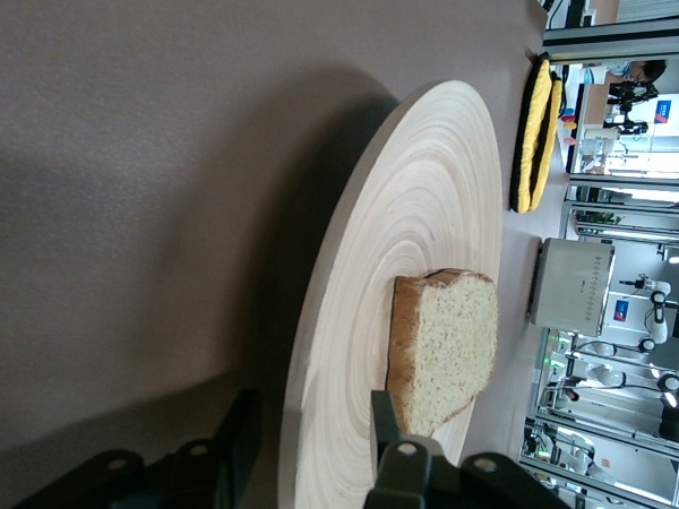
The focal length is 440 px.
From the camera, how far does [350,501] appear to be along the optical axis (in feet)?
0.774

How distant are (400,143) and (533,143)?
59.7 cm

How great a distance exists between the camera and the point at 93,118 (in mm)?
114

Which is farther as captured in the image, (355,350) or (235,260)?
(355,350)

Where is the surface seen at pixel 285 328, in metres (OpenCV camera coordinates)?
(-0.025, 0.034, 0.203)

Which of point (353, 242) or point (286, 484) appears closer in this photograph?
point (286, 484)

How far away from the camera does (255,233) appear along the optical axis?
17.5 centimetres

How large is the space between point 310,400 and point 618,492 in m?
1.971

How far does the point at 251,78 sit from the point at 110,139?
62mm

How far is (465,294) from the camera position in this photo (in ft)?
1.067

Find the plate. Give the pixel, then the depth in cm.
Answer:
(418, 239), 29.1 cm

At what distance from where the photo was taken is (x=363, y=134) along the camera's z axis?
0.242 m

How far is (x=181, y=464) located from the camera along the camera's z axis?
10.9cm

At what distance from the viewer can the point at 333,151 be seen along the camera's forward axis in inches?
8.55

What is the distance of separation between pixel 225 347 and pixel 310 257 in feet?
0.210

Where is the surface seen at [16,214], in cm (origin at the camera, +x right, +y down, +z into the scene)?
(-7.5, -0.9, 10.1)

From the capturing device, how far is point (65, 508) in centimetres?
9.1

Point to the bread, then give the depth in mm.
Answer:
[443, 351], 305 mm

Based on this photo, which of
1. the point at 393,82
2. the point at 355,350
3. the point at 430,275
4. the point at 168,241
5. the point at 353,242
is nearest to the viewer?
the point at 168,241
